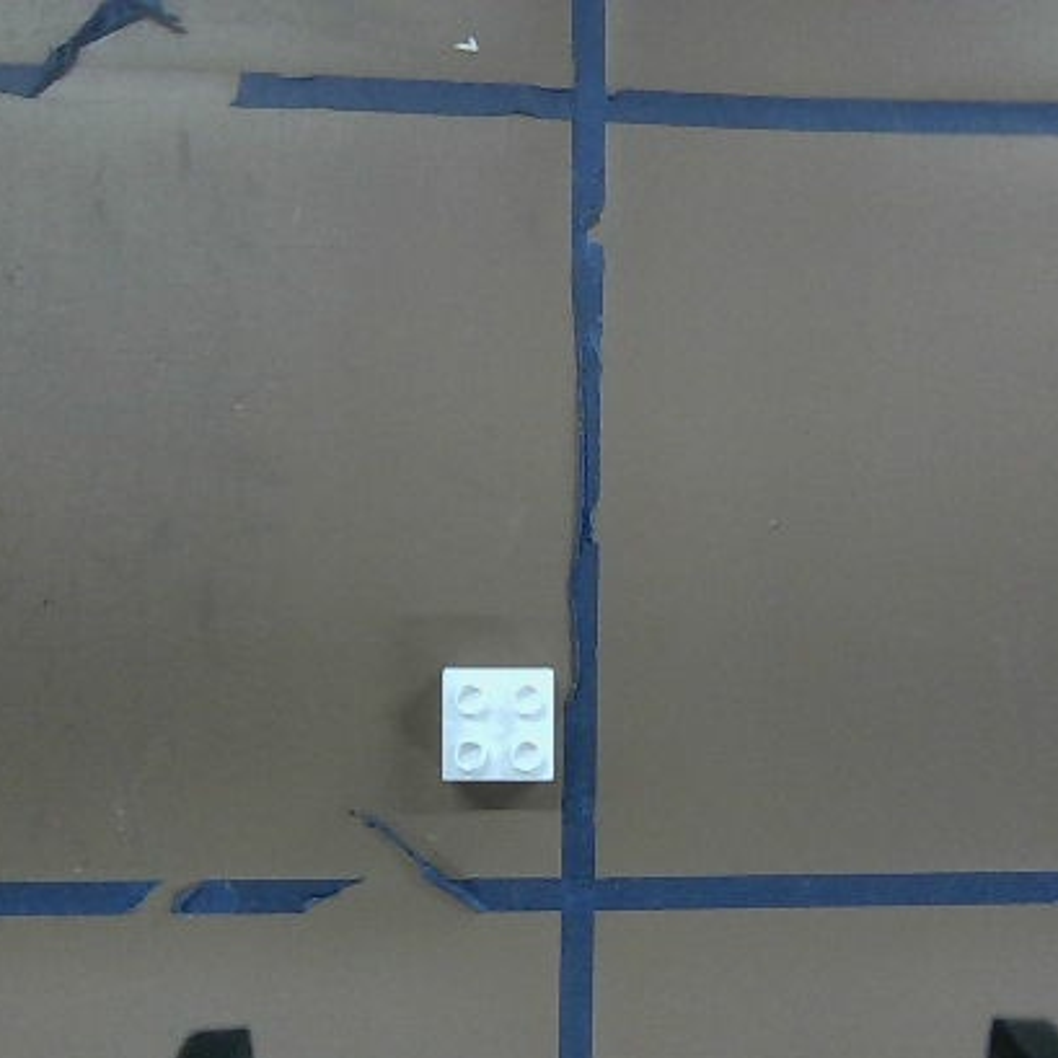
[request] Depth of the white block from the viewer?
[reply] 13 inches
